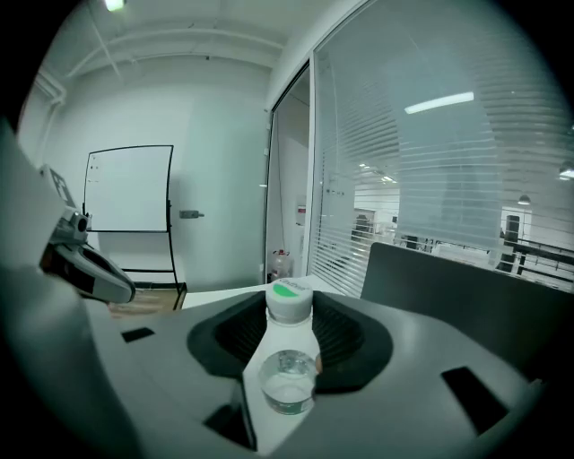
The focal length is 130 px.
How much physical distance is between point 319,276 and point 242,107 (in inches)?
76.00

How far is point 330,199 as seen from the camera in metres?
0.648

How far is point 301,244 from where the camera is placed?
6.197 ft

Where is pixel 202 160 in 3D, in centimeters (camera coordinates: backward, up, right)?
(-117.0, 65.3, -88.1)

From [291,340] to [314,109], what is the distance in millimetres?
1084

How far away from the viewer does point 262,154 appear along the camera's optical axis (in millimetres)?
1486

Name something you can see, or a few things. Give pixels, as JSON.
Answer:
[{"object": "bottle", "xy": [290, 359]}]

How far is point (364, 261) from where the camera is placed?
45.8 cm

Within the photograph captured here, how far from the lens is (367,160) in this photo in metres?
0.458

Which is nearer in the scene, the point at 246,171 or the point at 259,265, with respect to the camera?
the point at 246,171

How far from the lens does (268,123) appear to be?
57.83 inches

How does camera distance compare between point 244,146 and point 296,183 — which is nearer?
point 244,146

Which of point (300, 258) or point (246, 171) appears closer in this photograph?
point (246, 171)

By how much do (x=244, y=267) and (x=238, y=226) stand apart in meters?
0.498

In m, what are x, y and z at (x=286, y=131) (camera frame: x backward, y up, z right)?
(-1.851, 1.449, -0.030)

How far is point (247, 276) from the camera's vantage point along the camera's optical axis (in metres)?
1.541

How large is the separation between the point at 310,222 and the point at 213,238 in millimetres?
1089

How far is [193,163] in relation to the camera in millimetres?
1131
